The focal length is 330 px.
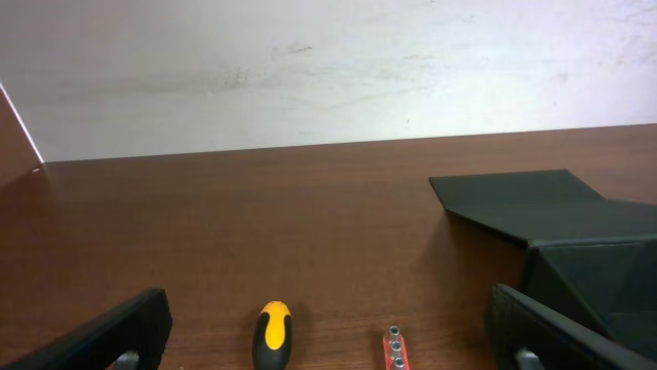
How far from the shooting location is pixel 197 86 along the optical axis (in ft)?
1.836

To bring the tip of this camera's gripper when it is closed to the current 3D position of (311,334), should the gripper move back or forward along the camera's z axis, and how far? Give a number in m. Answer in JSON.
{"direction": "forward", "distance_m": 0.184}

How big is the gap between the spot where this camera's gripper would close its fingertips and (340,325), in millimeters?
208

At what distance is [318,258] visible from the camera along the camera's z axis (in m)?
0.359

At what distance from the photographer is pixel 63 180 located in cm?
54.7

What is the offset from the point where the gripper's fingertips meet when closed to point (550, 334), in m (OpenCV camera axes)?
(0.047, -0.003, -0.027)

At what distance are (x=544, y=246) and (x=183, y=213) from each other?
0.410 meters

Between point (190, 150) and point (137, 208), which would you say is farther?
point (190, 150)

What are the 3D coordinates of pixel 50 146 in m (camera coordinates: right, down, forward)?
(-0.506, -0.072, 0.600)

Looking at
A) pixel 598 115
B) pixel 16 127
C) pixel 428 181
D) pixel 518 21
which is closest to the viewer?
pixel 428 181

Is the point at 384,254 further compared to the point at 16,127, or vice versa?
the point at 16,127

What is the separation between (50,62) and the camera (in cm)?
53.1

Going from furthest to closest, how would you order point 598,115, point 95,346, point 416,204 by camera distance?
point 598,115, point 416,204, point 95,346

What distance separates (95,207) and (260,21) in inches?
14.46

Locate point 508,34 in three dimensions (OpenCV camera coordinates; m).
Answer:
(0.293, -0.248, 0.540)

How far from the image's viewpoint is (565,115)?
0.614m

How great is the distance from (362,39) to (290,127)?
0.635 feet

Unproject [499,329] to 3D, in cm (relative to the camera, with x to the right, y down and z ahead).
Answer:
(4.5, 3.8, 8.8)

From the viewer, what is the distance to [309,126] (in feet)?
1.982

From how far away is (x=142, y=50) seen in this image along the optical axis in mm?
529

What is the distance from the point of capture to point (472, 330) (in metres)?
0.275

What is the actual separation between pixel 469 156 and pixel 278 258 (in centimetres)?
36.5

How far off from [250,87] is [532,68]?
484 millimetres

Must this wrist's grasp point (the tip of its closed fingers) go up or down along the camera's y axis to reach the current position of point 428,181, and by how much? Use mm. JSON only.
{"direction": "up", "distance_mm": 41}

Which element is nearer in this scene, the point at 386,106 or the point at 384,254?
the point at 384,254

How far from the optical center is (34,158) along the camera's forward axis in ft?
1.964

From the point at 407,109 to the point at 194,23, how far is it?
1.233ft
